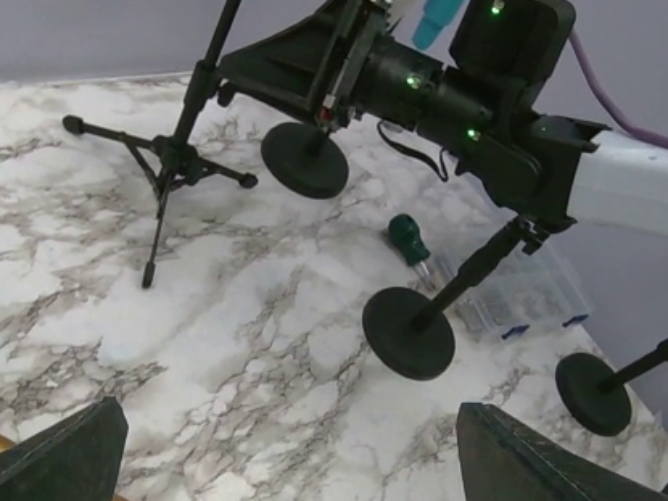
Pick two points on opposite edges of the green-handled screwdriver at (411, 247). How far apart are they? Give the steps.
Actual span ≈ 8.6 cm
Edges: (396, 216), (429, 283)
Span in pixels = √((429 − 396)² + (283 − 216)²) = 75 px
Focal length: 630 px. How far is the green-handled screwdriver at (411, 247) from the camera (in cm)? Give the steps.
Depth = focal length × actual span / span in pixels = 630 × 8.6 / 75 = 72.2 cm
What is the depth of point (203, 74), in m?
0.504
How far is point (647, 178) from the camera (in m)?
0.419
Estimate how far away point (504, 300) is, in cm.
75.2
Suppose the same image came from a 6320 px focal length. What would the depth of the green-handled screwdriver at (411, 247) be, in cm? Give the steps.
Depth = focal length × actual span / span in pixels = 6320 × 8.6 / 75 = 724.7 cm
